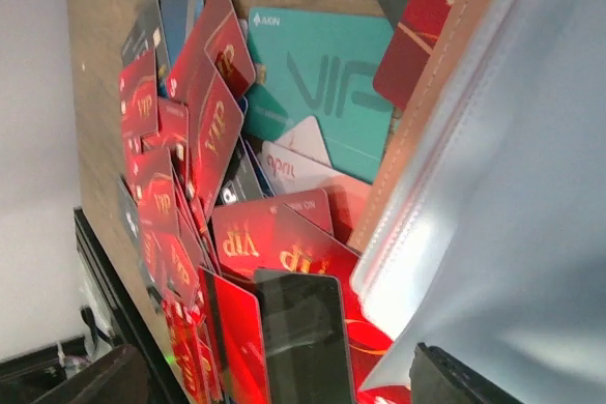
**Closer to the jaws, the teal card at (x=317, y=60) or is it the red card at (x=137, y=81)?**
teal card

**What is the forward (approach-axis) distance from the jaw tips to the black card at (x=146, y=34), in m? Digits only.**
0.222

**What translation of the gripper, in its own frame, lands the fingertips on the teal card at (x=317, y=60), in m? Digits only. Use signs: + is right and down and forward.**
[0.014, -0.063, 0.089]

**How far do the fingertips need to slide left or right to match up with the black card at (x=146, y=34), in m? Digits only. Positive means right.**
-0.088

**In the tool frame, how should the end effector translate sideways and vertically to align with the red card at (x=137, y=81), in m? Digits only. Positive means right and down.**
[-0.102, -0.042]

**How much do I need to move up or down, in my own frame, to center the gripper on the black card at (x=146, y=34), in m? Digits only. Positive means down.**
-0.072

